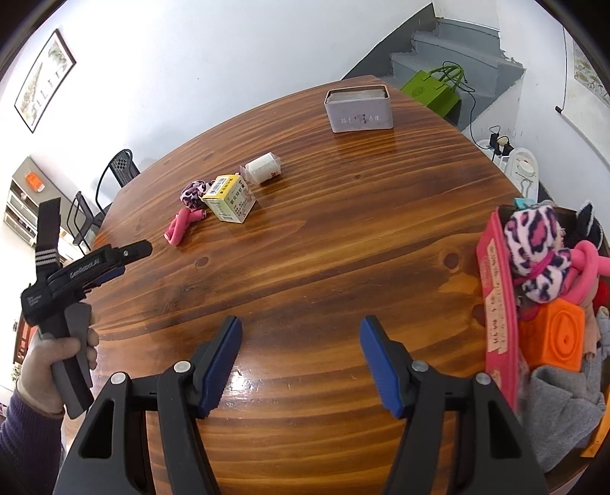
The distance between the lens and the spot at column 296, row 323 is 8.4 in.
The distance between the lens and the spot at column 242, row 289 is 10.0 in.
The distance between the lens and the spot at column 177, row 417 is 1.9 in.
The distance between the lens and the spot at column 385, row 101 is 11.2 in.
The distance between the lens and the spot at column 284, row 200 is 12.1 in.
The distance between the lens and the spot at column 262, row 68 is 50.0 in.
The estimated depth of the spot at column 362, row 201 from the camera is 10.4 in.
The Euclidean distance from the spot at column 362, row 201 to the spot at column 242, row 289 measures 6.7 in.
